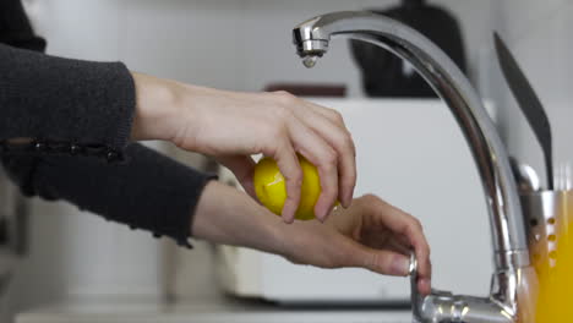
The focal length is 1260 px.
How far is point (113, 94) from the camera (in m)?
0.99
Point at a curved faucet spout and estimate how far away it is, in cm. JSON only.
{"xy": [452, 97], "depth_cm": 104.6}
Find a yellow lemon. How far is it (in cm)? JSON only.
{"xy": [278, 187], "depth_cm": 101.4}
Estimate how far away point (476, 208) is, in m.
1.99
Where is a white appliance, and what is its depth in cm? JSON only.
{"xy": [404, 180], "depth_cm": 198.0}
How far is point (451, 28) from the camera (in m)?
2.18
